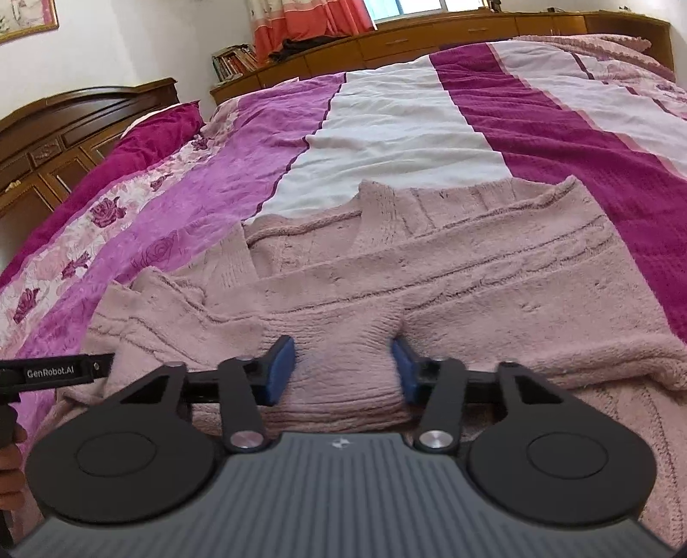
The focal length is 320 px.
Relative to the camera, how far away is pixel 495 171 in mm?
279

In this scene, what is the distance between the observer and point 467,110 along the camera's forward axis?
1.518 ft

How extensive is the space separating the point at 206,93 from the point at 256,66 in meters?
0.46

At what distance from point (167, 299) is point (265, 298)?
110 mm

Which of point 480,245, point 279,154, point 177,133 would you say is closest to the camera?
point 480,245

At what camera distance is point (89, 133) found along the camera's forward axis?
3.534 ft

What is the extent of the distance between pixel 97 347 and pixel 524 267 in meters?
0.36

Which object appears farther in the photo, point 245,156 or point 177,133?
point 177,133

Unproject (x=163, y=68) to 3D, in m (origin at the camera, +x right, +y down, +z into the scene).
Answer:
(-1.232, -1.368, 1.633)

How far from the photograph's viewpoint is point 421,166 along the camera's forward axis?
13.01 inches

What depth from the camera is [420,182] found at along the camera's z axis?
306 millimetres

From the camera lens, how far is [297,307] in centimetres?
20.4

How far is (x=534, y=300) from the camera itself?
145 mm

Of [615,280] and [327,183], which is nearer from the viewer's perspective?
[615,280]

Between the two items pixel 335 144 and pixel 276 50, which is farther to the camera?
pixel 276 50

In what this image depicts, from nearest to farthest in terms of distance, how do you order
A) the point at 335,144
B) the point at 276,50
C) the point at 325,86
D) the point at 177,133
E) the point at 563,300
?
the point at 563,300 < the point at 335,144 < the point at 325,86 < the point at 177,133 < the point at 276,50

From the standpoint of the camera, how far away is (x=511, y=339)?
0.433ft

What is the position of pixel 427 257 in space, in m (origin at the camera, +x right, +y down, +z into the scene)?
(0.053, -0.006, 0.201)

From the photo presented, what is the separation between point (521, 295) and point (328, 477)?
0.472 feet

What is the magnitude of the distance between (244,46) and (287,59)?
568mm

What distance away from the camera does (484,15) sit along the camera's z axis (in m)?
1.56

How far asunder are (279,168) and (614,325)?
1.634 feet

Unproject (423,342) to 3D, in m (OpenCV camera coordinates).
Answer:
(0.039, 0.036, 0.149)
